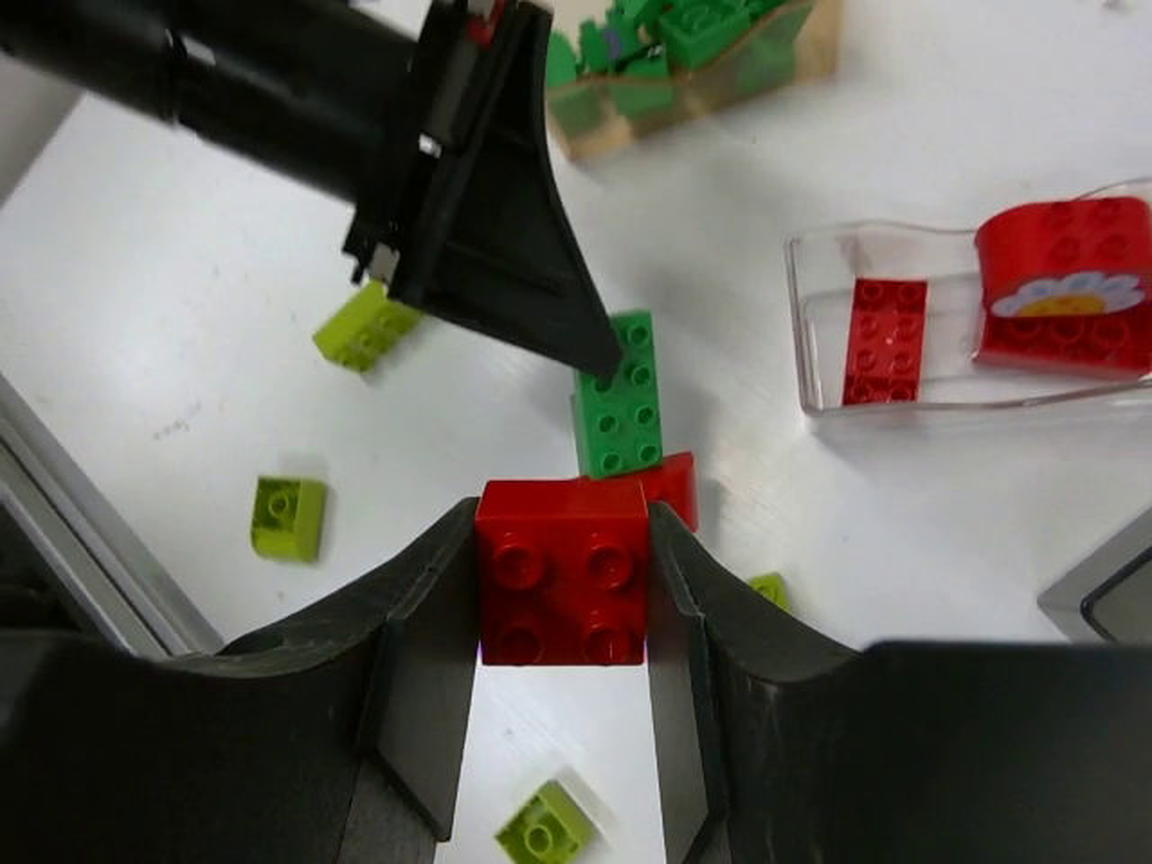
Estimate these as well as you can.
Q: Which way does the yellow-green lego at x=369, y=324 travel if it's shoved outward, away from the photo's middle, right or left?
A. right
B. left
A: B
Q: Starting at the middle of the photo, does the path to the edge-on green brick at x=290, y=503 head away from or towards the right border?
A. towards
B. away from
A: B
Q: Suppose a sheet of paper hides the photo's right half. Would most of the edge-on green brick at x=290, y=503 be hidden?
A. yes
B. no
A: B
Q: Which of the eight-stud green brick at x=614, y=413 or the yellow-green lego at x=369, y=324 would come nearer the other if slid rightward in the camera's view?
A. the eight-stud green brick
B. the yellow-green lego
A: B
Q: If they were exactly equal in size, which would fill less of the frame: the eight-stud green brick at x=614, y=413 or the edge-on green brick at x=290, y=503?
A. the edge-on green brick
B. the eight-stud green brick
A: A
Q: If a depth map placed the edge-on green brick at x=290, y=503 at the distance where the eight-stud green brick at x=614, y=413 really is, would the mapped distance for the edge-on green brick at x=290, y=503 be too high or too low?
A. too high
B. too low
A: B
